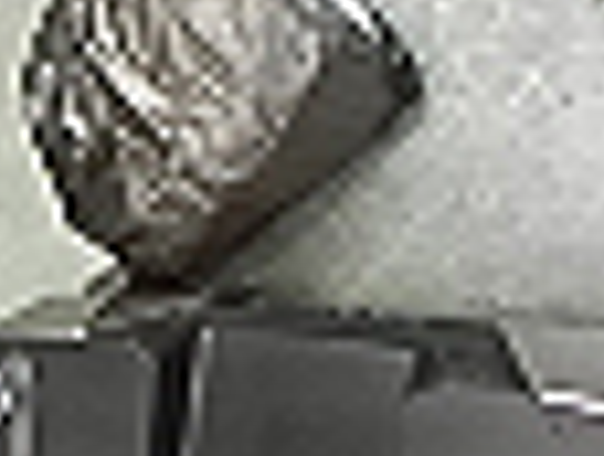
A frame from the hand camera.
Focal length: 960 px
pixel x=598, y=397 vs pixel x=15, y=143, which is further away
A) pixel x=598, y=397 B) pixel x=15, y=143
B
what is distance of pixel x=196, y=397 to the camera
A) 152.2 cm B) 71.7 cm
B
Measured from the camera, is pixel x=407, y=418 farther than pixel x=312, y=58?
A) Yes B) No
B
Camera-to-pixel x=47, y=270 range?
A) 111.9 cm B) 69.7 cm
A
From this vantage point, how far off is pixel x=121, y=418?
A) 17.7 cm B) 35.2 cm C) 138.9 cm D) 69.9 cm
D
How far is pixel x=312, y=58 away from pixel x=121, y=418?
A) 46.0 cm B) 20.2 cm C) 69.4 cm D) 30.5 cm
D
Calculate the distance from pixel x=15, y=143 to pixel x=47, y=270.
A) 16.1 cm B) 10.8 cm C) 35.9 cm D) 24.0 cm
A
